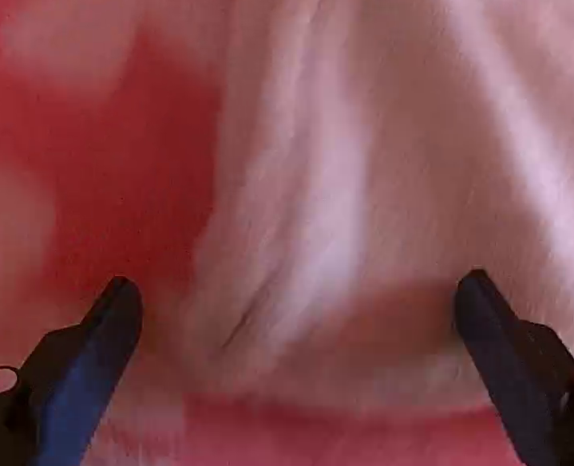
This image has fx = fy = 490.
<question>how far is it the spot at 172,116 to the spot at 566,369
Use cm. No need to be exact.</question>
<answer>About 12 centimetres</answer>
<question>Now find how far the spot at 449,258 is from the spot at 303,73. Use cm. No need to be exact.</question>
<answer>About 7 centimetres</answer>
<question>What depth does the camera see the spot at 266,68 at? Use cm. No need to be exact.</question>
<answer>About 14 centimetres</answer>
